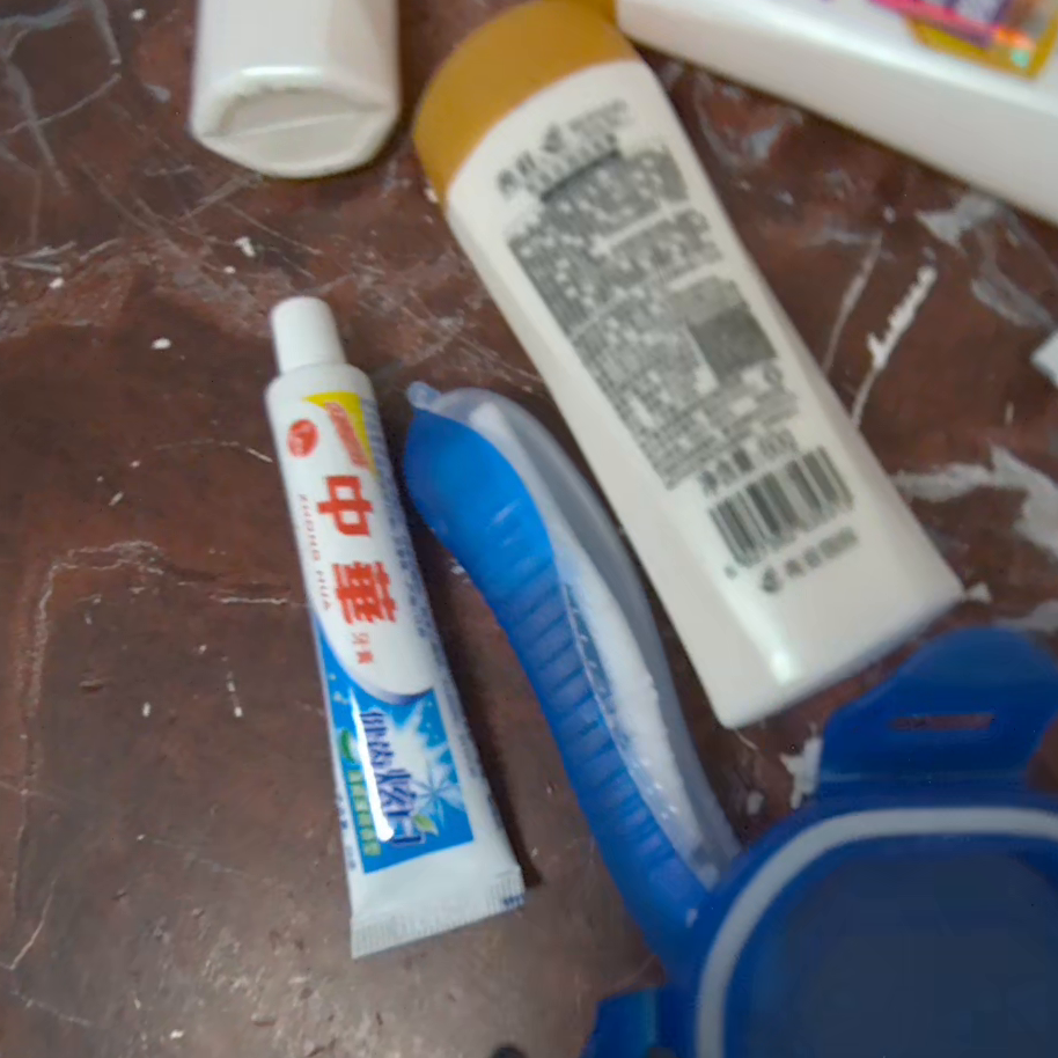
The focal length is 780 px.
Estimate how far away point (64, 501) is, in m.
0.162
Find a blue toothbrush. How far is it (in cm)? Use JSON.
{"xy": [548, 609], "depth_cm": 12.8}
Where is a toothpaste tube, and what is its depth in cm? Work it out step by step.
Position in the image: (380, 645)
Edge pixels: (351, 364), (441, 931)
Apparent span = sqrt((441 - 351)^2 + (931 - 364)^2) = 574 px
Actual span ≈ 9.2 cm
Depth = focal length * actual span / apparent span = 780 * 9.2 / 574 = 12.5 cm
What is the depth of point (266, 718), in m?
0.148
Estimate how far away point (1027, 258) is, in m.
0.138
